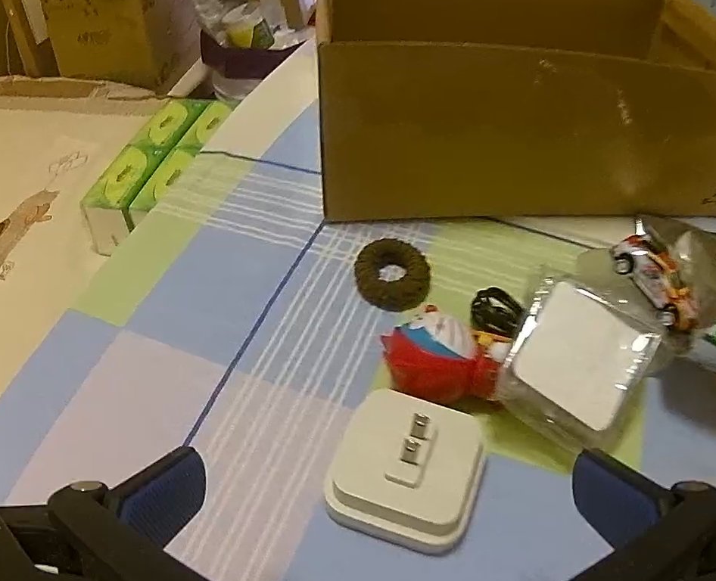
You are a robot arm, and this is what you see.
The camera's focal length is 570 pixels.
The depth of the spot at (605,512) is 110 mm.
From the spot at (441,195) to the spot at (21,247) it is 677 mm.
Of the spot at (168,365) and the spot at (21,247), the camera is farther from the spot at (21,247).
Of the pair the spot at (441,195) and the spot at (468,435), the one farther out is the spot at (441,195).
The spot at (415,269) is at a depth of 318 mm.
Measured from the camera, the spot at (412,92) is 287 mm away.
